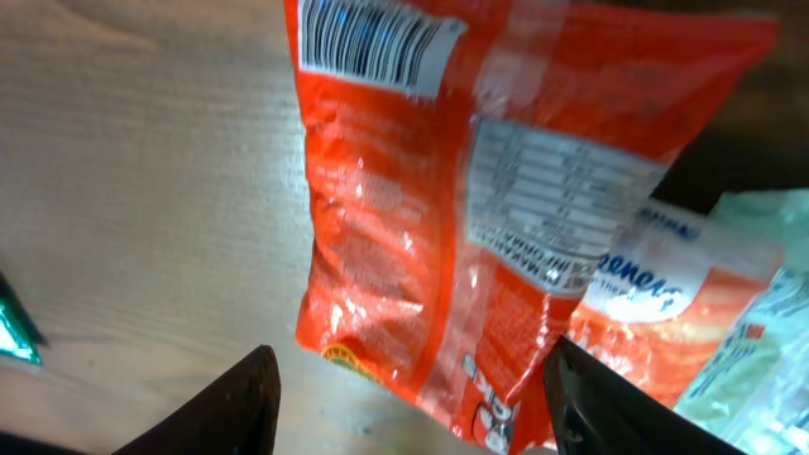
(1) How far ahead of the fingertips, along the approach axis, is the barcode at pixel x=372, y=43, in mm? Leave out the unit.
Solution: 29
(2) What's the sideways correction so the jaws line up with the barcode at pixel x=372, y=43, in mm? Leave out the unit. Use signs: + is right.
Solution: -6
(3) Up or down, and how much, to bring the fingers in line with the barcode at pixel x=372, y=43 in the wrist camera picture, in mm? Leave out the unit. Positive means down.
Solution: -70
